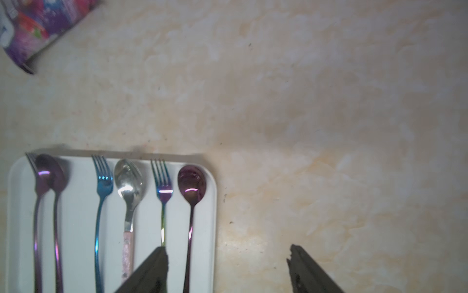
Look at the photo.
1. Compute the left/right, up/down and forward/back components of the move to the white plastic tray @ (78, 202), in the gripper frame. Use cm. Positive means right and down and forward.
(-23.0, 8.2, 11.9)
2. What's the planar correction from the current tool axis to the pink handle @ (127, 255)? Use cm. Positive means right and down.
(-15.3, 14.0)
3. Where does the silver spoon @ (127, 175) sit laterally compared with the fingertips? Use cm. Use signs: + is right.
-14.3
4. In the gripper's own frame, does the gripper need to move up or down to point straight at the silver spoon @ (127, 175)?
down
